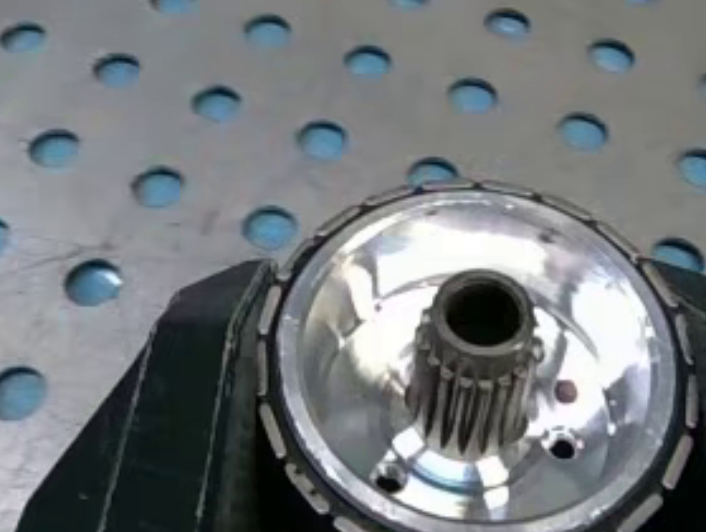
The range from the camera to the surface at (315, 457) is 3.3 inches.
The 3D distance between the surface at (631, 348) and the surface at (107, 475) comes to 1.8 inches.
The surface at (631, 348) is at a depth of 3.4 inches.
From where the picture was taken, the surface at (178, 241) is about 4.9 inches away.
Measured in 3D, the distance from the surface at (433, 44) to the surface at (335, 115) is 0.8 inches.
